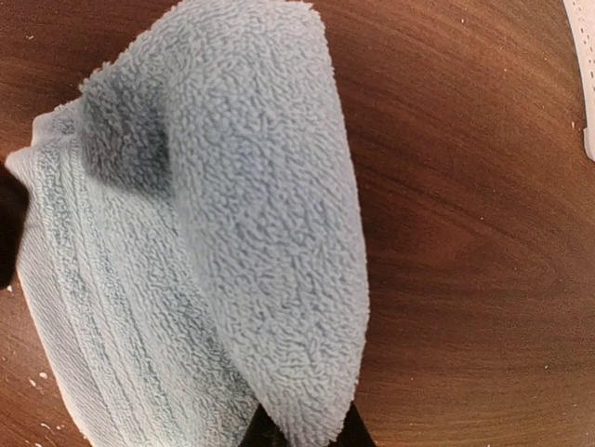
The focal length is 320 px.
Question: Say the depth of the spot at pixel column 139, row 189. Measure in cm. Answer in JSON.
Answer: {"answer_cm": 8.6}

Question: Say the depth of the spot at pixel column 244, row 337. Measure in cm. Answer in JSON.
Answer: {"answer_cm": 6.0}

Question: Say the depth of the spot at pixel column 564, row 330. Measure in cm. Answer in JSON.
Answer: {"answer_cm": 14.6}

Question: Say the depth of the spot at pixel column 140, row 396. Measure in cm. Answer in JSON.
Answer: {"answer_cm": 8.8}

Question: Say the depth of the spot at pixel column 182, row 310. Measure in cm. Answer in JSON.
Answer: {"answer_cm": 8.8}

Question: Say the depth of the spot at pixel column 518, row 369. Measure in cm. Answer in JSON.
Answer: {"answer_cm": 13.7}

